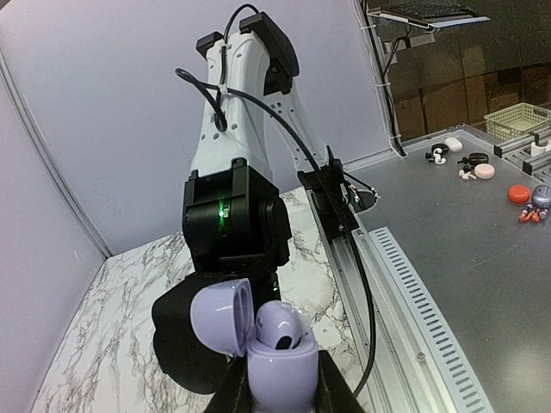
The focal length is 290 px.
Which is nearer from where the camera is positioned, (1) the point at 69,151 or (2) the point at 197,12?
(2) the point at 197,12

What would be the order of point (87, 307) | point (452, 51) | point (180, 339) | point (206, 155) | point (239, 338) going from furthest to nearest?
1. point (452, 51)
2. point (87, 307)
3. point (206, 155)
4. point (180, 339)
5. point (239, 338)

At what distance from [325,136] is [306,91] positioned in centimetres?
13.4

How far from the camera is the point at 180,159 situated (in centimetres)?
78.3

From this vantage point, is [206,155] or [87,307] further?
[87,307]

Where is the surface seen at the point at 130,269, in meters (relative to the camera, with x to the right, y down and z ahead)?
(-0.429, 0.164, 0.744)

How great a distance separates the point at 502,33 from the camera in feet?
6.405

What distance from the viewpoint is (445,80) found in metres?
2.210

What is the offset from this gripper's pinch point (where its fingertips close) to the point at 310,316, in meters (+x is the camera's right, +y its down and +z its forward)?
(0.044, 0.106, 0.333)

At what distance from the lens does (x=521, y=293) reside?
0.303m

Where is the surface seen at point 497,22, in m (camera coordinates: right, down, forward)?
(2.148, -1.881, 1.900)

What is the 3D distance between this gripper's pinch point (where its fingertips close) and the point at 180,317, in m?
0.091

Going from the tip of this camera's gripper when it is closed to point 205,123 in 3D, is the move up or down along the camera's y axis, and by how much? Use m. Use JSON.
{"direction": "up", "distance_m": 0.138}

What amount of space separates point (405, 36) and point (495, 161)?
40.3cm

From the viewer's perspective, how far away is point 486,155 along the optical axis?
57.8 centimetres

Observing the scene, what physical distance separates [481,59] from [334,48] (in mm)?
2568

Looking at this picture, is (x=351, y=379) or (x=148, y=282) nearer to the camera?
(x=351, y=379)

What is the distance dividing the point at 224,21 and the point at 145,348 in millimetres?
753

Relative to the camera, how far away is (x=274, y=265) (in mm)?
233

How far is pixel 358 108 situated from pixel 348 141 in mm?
97

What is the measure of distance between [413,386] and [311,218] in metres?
0.424

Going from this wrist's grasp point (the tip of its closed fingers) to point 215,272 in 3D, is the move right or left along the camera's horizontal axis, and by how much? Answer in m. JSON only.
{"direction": "left", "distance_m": 0.053}

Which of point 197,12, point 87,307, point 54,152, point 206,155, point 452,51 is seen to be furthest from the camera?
point 452,51

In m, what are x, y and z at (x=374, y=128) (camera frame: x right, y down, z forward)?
(0.265, -0.236, 0.770)

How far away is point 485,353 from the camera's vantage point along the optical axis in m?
0.267

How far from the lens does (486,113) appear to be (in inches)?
94.19

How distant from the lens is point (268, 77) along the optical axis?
35.9 centimetres
